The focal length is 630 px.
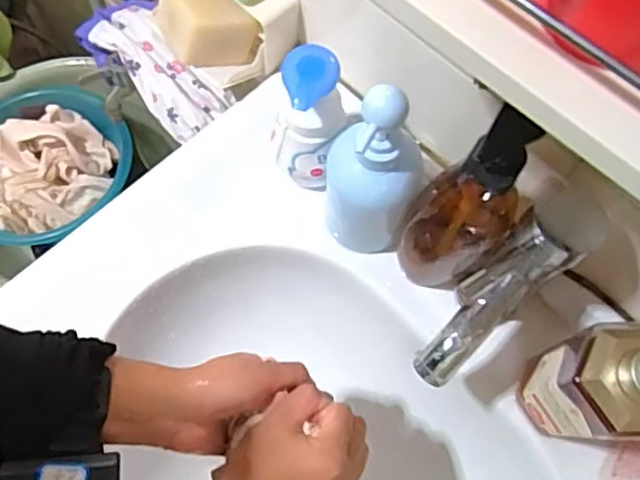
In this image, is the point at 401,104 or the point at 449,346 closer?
the point at 401,104

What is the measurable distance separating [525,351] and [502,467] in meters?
0.120

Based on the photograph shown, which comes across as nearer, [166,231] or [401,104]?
[401,104]

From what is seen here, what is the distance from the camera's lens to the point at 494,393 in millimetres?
563

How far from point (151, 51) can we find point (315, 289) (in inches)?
13.54

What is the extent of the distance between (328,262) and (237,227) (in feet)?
0.305

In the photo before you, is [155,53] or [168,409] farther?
[155,53]

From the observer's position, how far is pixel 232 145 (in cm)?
60.1

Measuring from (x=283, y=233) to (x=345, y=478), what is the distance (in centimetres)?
24.5

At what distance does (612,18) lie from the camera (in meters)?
0.271

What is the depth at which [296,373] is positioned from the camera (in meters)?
0.467

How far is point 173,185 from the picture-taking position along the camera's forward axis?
1.930 ft

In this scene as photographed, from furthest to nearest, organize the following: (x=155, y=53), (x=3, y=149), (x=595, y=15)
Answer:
(x=3, y=149)
(x=155, y=53)
(x=595, y=15)

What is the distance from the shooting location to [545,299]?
566 mm

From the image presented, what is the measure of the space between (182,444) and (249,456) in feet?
0.150

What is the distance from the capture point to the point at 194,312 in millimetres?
624

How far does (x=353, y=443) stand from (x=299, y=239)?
0.217 metres

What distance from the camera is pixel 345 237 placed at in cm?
57.0

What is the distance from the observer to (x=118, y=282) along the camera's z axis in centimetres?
56.3

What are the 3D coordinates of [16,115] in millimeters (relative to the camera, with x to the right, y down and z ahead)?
(-417, -171, 856)

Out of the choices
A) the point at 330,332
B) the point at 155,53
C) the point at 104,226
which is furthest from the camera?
the point at 155,53

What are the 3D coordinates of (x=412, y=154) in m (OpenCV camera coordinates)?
(0.070, -0.064, 0.478)

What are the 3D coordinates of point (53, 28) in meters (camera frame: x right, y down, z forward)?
(-0.581, -0.461, 1.359)
